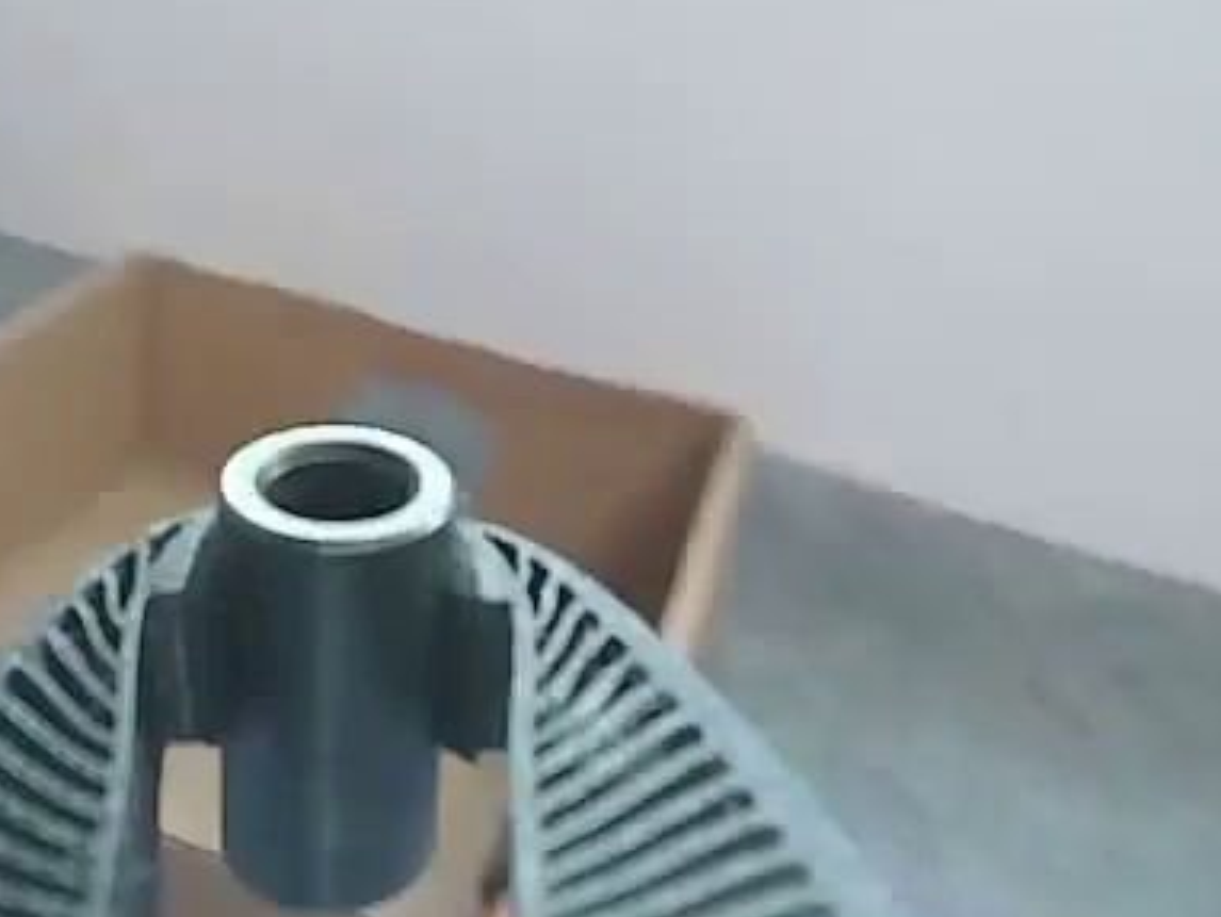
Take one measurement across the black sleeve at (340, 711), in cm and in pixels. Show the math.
Actual size ~ 3.8 cm
Edge pixels: (340, 426), (340, 909)
Size in the image = 909 - 426 = 483 px
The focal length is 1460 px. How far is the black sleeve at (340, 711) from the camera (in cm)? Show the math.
Distance = focal length * actual size / size in the image = 1460 * 3.8 / 483 = 11.5 cm
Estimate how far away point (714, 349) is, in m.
0.487
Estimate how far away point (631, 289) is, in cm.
49.1
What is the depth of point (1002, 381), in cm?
45.4
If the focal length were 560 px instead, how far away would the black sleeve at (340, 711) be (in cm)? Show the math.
Distance = focal length * actual size / size in the image = 560 * 3.8 / 483 = 4.4 cm
